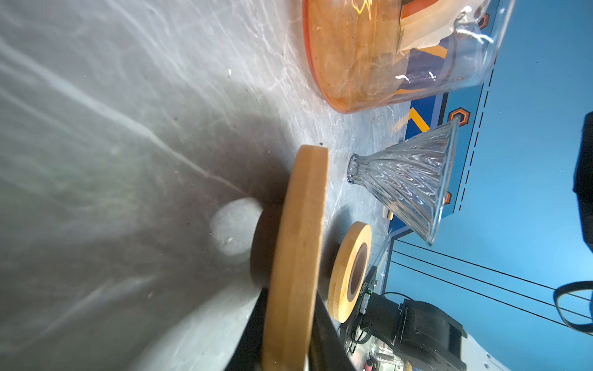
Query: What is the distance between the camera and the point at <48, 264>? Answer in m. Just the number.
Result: 0.05
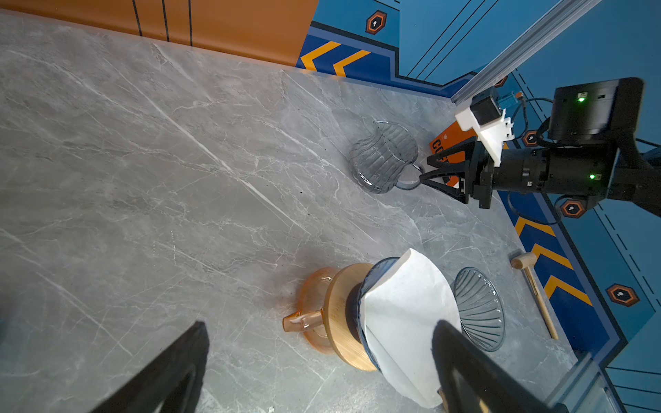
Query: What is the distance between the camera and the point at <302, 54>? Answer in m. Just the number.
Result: 0.50
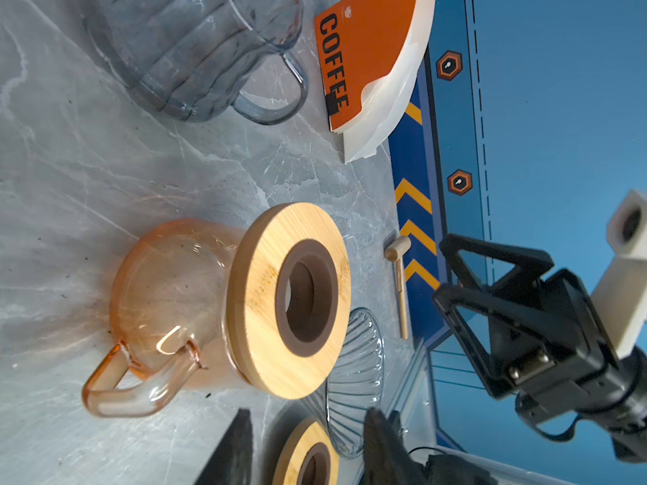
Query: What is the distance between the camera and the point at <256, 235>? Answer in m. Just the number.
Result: 0.15
